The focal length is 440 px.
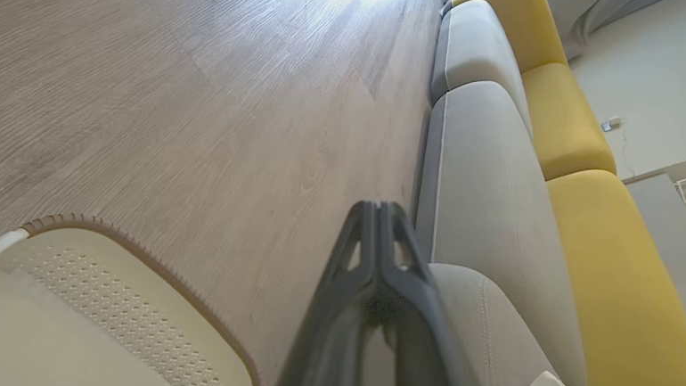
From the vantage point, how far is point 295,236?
843 mm

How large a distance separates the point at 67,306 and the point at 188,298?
0.356 feet

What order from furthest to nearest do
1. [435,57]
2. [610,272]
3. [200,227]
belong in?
[435,57], [610,272], [200,227]

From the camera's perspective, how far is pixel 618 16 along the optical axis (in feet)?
10.276

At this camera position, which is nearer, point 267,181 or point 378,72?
point 267,181

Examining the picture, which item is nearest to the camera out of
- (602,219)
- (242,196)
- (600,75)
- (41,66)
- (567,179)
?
(41,66)

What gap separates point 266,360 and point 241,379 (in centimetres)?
23.0

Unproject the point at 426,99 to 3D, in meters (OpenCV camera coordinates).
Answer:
(0.364, -0.413, 1.879)

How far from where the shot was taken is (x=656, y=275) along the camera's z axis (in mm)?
1324

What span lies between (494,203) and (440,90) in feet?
3.057

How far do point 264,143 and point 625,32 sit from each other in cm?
342.3

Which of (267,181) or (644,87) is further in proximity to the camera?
(644,87)

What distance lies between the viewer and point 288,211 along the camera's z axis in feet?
2.781

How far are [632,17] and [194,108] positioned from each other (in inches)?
148.35

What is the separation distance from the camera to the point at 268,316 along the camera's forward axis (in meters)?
0.725

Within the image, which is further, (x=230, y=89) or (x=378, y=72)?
(x=378, y=72)

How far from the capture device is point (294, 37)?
1.063 metres

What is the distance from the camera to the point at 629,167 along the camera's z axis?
206.3 cm

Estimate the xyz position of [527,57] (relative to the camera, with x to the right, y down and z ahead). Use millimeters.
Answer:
(1227, -903, 2745)

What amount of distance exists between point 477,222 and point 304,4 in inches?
29.42

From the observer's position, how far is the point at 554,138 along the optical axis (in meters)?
2.045

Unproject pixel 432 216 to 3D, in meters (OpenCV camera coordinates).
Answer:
(0.251, 0.065, 1.219)

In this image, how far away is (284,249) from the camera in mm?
805
